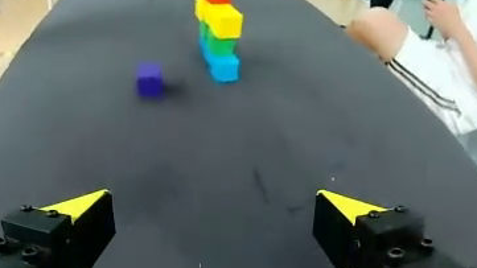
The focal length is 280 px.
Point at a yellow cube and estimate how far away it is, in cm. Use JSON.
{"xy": [222, 17], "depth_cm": 33.3}
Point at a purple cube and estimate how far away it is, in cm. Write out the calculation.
Pixel: (149, 77)
Endpoints: (150, 64), (150, 97)
Size in pixels = 97 − 64 = 33 px
Physical size ≈ 4.0 cm
Depth = focal length × physical size ÷ size in pixels = 280 × 4.0 ÷ 33 = 33.9 cm
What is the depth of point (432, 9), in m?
0.73
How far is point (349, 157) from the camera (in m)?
0.28
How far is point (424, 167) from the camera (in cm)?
27.1
